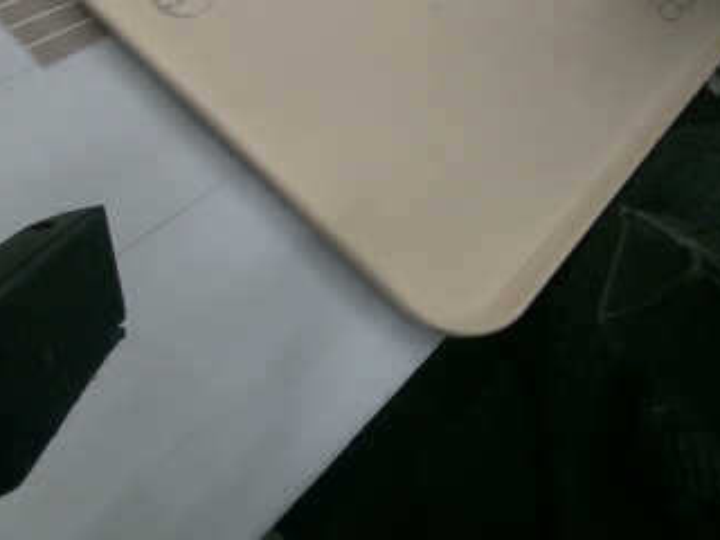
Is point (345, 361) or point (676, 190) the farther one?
point (676, 190)

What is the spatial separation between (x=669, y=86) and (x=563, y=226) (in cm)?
13.7

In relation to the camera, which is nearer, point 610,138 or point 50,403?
point 50,403

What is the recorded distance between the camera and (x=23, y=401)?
6.3 centimetres

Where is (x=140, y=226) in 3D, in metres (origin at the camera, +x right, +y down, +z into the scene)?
(-0.084, -0.017, 0.181)

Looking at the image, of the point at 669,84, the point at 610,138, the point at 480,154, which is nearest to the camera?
the point at 480,154

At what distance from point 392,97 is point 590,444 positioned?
0.183m

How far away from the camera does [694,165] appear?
25.9 cm

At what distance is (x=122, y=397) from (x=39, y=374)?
3.93 inches

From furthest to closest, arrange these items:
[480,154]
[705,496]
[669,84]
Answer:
[669,84], [480,154], [705,496]

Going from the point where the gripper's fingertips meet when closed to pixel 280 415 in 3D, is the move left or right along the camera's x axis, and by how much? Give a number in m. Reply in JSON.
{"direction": "left", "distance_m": 0.025}

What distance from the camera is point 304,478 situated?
0.527ft

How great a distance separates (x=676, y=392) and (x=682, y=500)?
15.9 centimetres

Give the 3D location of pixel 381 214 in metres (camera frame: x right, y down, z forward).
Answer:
(0.009, -0.023, 0.207)

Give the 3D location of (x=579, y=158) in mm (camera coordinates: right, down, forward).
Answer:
(109, -56, 251)

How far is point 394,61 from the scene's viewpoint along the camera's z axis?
0.245 meters

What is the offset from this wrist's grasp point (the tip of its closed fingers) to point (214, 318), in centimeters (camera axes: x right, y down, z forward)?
(-5.0, 2.2, 6.7)

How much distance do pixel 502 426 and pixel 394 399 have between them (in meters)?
0.056

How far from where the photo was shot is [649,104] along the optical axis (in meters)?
0.281

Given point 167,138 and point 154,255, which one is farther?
point 167,138

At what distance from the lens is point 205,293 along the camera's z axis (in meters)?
0.177

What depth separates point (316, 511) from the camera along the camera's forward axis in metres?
0.187

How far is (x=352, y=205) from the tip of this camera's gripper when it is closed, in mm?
100

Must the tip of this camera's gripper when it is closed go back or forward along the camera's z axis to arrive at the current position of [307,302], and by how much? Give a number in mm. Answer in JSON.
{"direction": "forward", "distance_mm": 79}

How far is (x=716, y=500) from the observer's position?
18.5 centimetres

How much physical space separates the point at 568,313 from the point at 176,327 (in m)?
0.180

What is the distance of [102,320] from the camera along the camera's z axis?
7.9 centimetres
